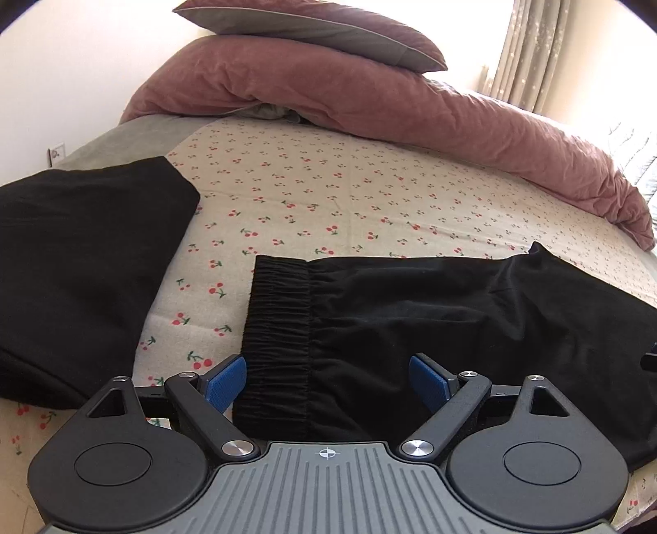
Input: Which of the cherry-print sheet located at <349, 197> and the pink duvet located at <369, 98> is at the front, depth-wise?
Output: Should be the cherry-print sheet.
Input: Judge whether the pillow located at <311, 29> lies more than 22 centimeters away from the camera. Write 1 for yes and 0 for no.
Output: 1
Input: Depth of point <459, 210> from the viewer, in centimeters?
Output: Around 45.3 centimeters.
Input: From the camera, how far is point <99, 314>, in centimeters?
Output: 15.2 centimeters.
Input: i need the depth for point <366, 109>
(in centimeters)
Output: I'd say 56.4 centimeters.
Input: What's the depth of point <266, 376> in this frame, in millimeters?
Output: The depth is 165 millimeters.
